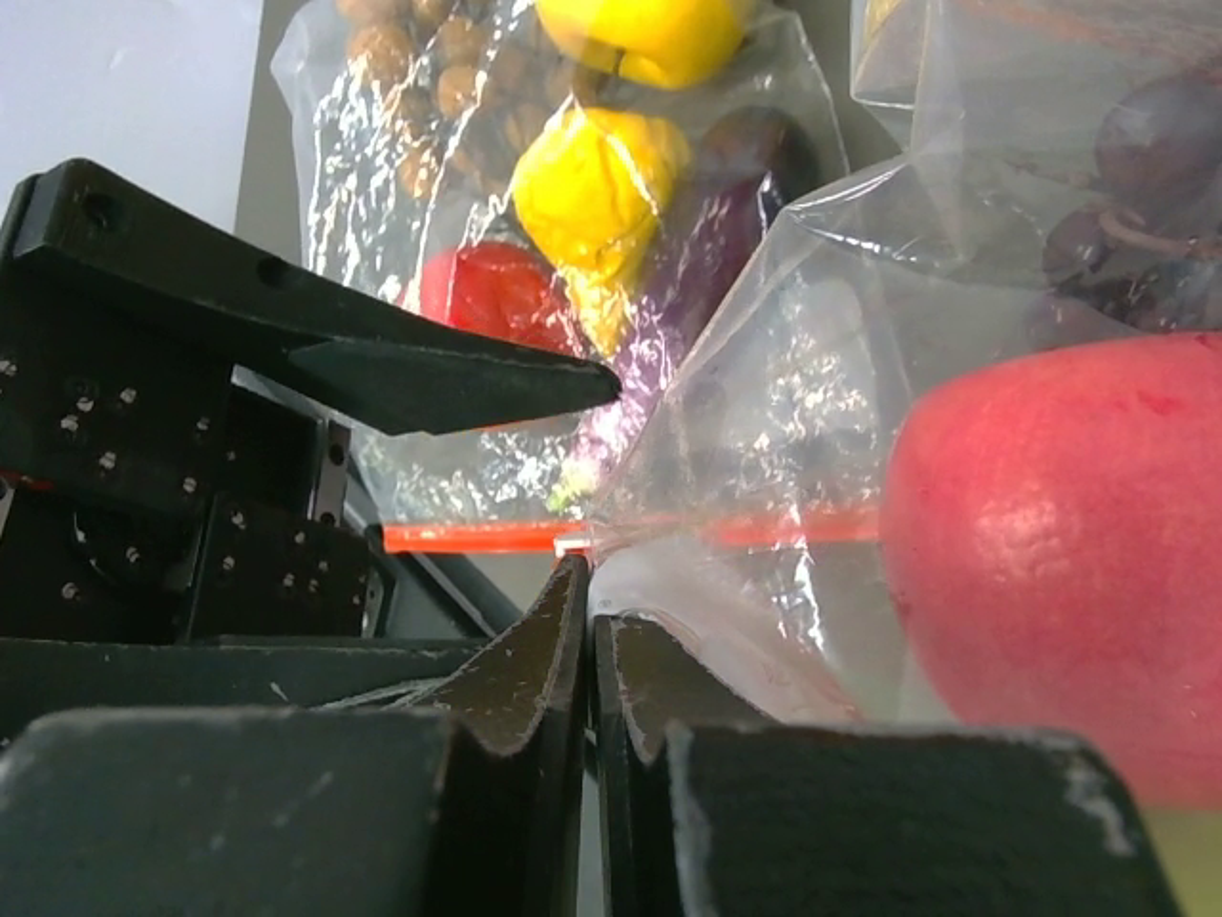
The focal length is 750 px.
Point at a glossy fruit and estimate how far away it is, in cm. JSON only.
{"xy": [485, 287], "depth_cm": 28.1}
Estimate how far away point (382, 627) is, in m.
0.462
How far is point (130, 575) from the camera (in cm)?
15.9
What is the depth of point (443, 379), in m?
0.178
